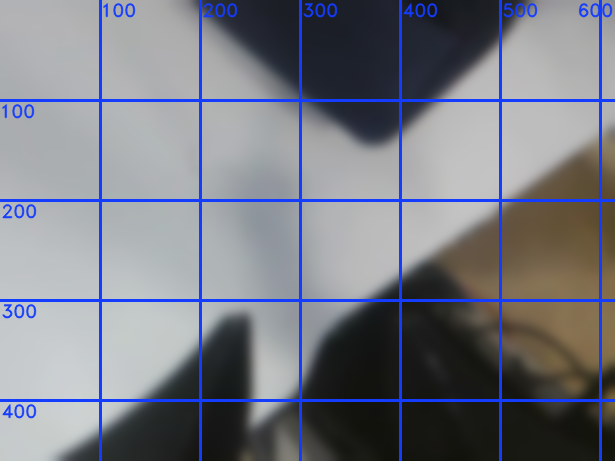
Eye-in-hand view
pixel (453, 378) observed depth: 9 centimeters.
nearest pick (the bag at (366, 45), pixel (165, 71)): The bag at (366, 45).
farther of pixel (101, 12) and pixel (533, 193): Pixel (533, 193).
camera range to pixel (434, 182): 41 centimeters.
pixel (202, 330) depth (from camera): 37 centimeters.
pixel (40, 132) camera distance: 35 centimeters.
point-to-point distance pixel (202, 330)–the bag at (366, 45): 22 centimeters.
